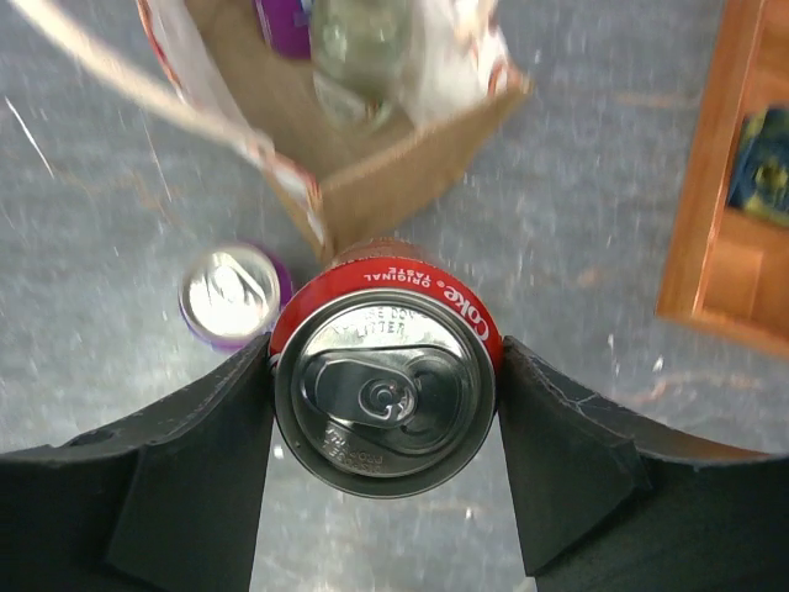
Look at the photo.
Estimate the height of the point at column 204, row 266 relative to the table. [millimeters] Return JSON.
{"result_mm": 113}
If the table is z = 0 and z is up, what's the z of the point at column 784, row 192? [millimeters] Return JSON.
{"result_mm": 41}
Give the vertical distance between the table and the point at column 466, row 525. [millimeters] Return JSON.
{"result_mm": 0}
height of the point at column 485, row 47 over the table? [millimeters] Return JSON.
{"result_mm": 143}
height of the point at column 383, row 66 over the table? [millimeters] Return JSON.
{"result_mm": 97}
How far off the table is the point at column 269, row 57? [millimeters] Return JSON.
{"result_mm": 0}
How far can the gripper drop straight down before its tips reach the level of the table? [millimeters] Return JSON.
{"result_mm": 237}
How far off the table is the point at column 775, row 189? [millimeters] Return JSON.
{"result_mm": 39}
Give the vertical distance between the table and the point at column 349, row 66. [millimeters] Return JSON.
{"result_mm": 101}
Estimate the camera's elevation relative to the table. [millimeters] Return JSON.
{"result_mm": 386}
